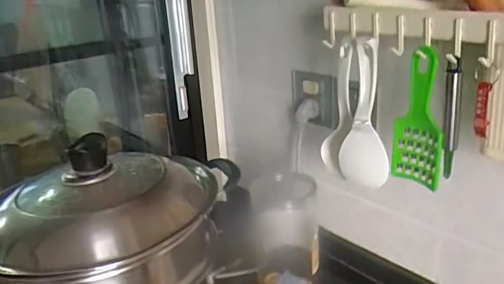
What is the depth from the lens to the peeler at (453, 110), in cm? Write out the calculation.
Edges: (454, 56), (449, 177)
Physical size across the line of sight ~ 13.4 cm
Size in the image = sqrt((454 - 449)**2 + (177 - 56)**2) = 121 px
Focal length ~ 480 px
Distance = focal length * physical size / size in the image = 480 * 13.4 / 121 = 53.2 cm
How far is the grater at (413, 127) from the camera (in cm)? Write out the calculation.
Edges: (424, 45), (414, 181)
Physical size across the line of sight ~ 15.9 cm
Size in the image = sqrt((424 - 414)**2 + (181 - 45)**2) = 136 px
Distance = focal length * physical size / size in the image = 480 * 15.9 / 136 = 56.1 cm
